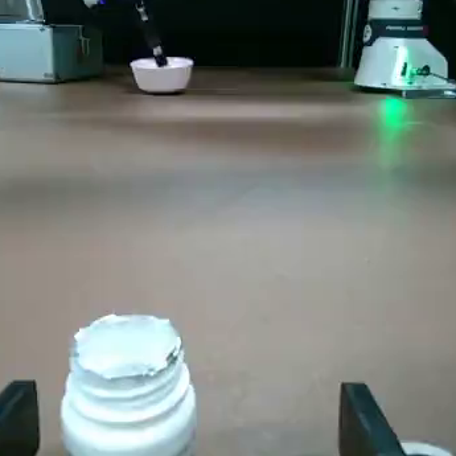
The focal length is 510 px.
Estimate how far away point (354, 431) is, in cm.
11.9
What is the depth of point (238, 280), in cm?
27.4
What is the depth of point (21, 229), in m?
0.33
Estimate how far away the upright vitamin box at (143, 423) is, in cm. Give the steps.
True size ≈ 3.2 cm
Endpoints: (62, 423), (196, 423)
Apparent size = 196 - 62 = 134 px
Depth = focal length * true size / apparent size = 510 * 3.2 / 134 = 12.2 cm
